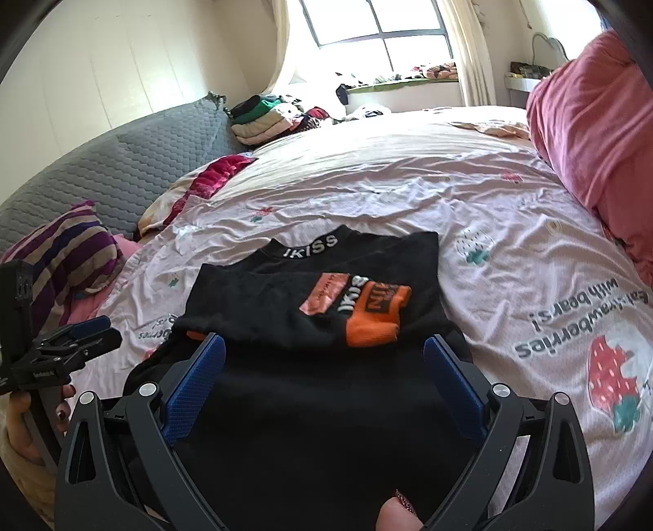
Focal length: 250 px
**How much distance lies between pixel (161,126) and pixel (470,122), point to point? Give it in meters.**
1.665 meters

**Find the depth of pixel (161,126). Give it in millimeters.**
1097 millimeters

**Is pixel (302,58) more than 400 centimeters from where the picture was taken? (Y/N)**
N

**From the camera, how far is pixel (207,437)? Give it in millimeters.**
187 millimeters

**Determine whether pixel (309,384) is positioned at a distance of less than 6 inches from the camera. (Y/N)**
N

